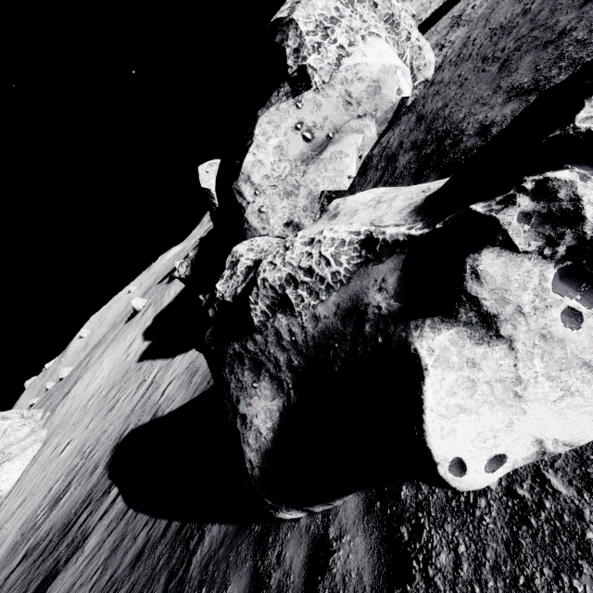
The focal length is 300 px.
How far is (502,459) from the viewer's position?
2.01m

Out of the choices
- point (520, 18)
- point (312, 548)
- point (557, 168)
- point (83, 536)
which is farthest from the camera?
point (83, 536)

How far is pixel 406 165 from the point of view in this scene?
412 inches

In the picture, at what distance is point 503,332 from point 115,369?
39088 millimetres

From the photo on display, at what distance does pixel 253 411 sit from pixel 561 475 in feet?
10.1

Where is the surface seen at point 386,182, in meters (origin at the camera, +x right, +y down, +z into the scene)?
(3.38, -4.28, 11.10)

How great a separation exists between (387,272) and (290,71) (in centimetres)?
1437

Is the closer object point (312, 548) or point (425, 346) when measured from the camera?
point (425, 346)

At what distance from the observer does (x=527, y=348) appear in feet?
6.46

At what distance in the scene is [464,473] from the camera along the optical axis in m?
2.05

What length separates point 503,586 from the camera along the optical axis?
2.04m

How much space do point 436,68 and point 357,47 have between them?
6.51m

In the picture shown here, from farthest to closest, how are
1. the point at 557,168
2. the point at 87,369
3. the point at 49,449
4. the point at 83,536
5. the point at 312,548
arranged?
the point at 87,369
the point at 49,449
the point at 83,536
the point at 312,548
the point at 557,168

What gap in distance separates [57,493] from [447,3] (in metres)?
49.6

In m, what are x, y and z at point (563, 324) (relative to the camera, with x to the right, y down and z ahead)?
(1.75, 0.18, 1.94)

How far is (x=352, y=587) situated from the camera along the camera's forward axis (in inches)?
111

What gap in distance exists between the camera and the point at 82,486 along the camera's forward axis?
57.9 ft

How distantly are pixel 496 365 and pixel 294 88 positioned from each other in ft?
48.9

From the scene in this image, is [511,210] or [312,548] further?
[312,548]

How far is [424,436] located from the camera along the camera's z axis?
205cm

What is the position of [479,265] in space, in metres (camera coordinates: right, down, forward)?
(1.24, -0.21, 2.01)

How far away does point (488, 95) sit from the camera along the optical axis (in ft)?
27.8

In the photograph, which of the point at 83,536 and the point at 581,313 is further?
the point at 83,536
